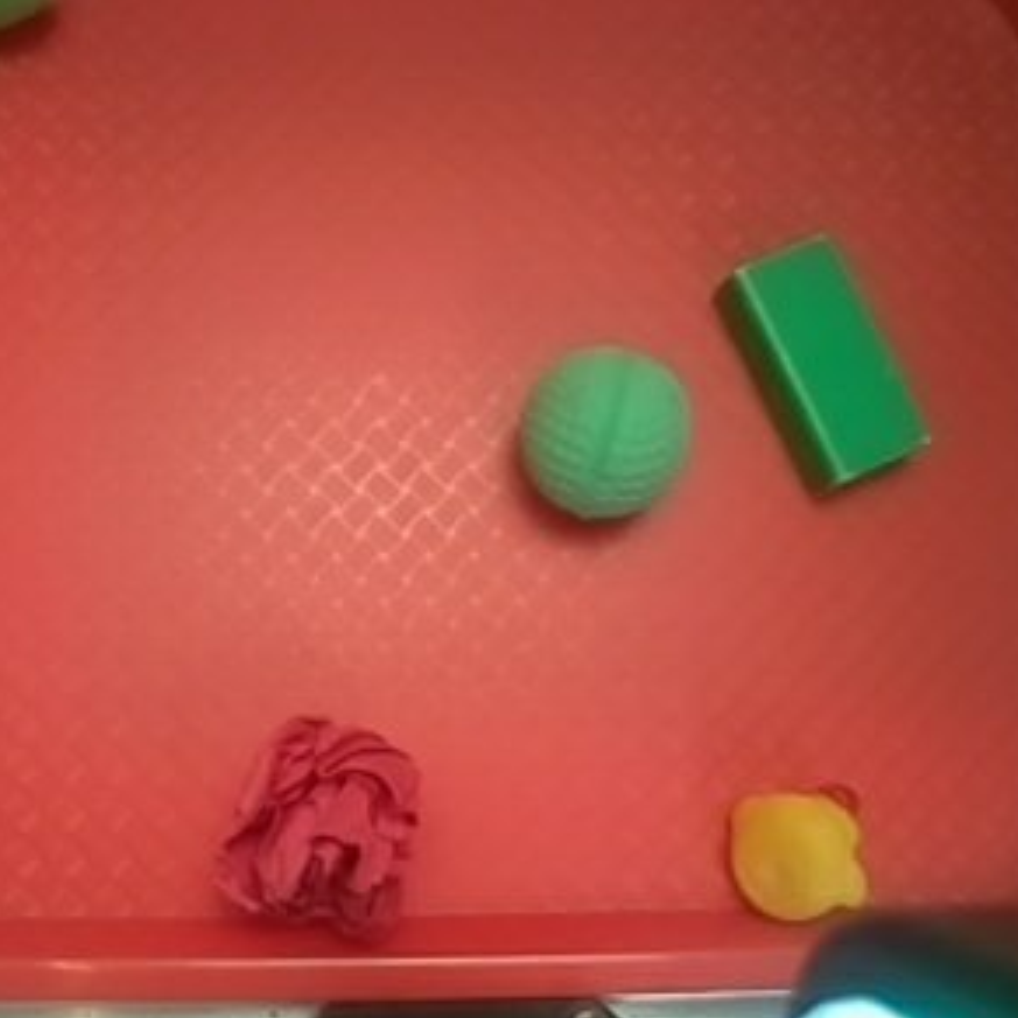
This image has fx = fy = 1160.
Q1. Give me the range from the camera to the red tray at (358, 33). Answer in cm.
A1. About 31.7 centimetres

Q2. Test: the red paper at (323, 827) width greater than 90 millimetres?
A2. Nope

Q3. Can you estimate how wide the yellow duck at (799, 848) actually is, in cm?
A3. About 3.4 centimetres

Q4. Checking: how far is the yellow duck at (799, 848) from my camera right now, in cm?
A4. About 28.5 centimetres

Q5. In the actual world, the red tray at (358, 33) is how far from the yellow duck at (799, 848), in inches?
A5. About 9.9 inches

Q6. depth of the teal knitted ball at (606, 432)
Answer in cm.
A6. About 28.2 centimetres

